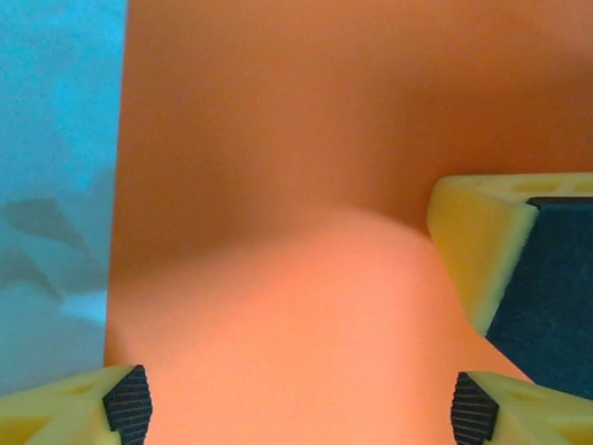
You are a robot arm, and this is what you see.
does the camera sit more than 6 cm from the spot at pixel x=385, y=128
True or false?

true

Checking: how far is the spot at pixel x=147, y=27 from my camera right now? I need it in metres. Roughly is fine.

0.09 m

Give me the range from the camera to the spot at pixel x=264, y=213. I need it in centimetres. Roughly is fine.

11 cm

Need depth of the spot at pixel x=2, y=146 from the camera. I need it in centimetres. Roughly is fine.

8 cm

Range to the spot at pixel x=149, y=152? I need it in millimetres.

94 mm

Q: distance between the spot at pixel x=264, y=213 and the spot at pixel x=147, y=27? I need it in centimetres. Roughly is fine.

5 cm

